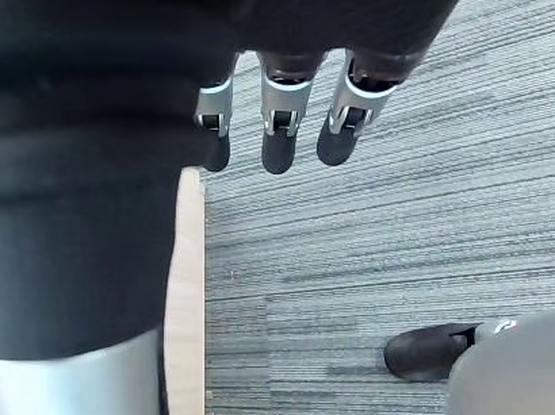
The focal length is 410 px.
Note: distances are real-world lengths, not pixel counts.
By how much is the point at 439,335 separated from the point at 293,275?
0.752 ft

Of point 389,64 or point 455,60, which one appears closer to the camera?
point 389,64

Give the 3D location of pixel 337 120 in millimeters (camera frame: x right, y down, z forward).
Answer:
(22, -33, 169)

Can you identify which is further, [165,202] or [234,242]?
[234,242]

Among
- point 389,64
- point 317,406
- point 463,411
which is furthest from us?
point 317,406

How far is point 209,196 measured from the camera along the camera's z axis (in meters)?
0.77

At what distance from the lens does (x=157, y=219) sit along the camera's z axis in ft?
0.20

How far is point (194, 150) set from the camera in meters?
0.06

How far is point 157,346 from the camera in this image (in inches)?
2.45

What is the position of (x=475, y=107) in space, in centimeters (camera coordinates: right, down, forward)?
(27.6, -13.8, 65.5)

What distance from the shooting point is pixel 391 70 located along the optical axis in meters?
0.12

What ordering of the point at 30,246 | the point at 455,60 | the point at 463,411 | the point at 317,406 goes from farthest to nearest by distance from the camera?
the point at 455,60 → the point at 317,406 → the point at 463,411 → the point at 30,246

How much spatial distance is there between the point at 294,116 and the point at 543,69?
59.1 cm

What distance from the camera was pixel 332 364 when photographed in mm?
604

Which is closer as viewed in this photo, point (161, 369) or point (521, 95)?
point (161, 369)

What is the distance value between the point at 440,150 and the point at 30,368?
667 mm

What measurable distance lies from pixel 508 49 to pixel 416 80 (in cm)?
12.0

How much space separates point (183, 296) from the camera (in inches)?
25.70

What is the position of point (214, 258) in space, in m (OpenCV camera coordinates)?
(-0.113, 0.092, 0.724)

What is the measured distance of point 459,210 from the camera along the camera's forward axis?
0.62m

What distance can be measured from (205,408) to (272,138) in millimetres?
586

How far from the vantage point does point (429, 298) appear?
592 millimetres

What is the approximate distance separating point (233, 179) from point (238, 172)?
0.02 m
